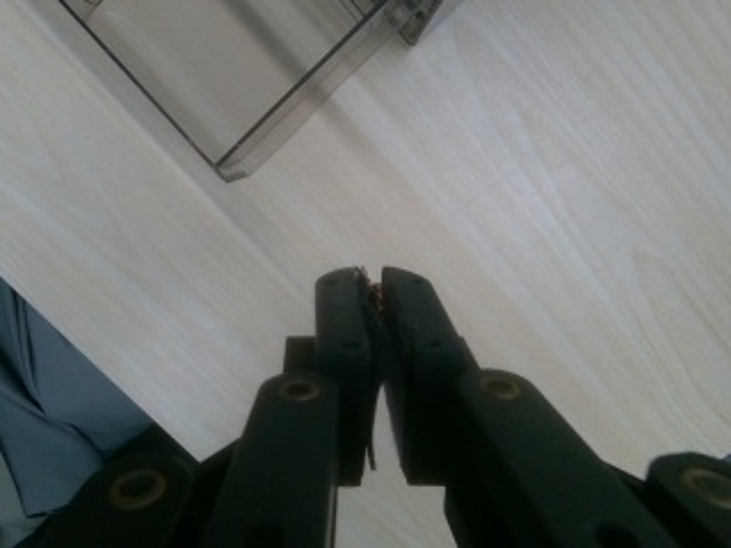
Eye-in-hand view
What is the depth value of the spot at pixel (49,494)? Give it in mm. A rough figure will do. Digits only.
317

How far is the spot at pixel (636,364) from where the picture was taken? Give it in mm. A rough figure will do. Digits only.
284

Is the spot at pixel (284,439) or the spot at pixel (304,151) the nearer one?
spot at pixel (284,439)

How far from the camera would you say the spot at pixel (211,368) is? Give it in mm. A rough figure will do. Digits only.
266

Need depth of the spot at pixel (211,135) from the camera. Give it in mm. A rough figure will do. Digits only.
239

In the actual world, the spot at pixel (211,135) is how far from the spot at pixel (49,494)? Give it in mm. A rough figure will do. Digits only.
270

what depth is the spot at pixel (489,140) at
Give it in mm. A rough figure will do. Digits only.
250

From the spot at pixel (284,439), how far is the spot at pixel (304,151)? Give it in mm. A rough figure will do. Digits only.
202

